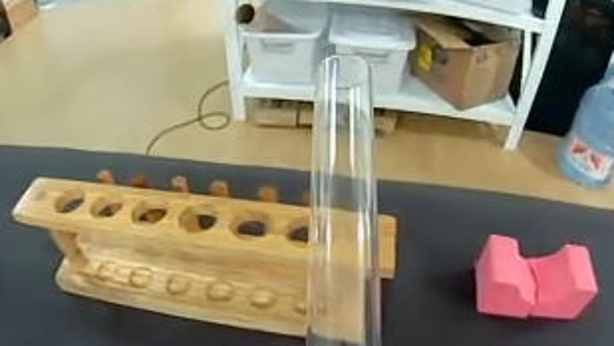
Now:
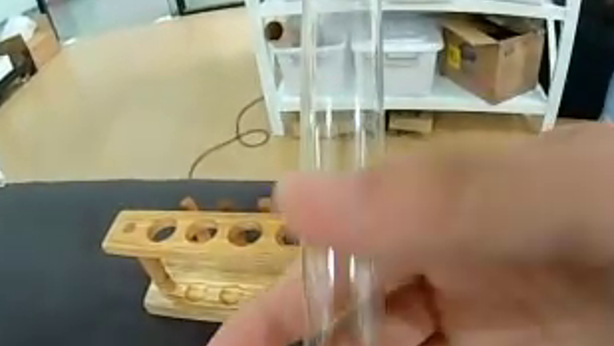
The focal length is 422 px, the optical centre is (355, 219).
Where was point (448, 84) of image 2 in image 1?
[416, 85]
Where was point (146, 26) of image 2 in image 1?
out of view
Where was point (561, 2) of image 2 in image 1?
[540, 15]
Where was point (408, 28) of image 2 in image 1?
[382, 25]
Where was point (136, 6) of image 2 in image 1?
out of view
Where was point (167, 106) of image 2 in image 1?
[133, 81]
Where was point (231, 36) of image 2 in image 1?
[205, 16]
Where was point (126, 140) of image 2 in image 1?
[88, 111]
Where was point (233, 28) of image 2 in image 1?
[208, 8]
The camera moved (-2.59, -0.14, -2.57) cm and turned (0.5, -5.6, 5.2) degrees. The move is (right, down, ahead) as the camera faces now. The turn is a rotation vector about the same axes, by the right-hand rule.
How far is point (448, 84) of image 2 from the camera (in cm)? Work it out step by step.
Match in image 1: (416, 85)
Lens distortion: too large to triangulate
Estimated depth ≈ 160.6 cm
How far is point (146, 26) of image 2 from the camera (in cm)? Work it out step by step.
Match in image 1: out of view, so can't triangulate
Estimated depth ≈ 300.1 cm
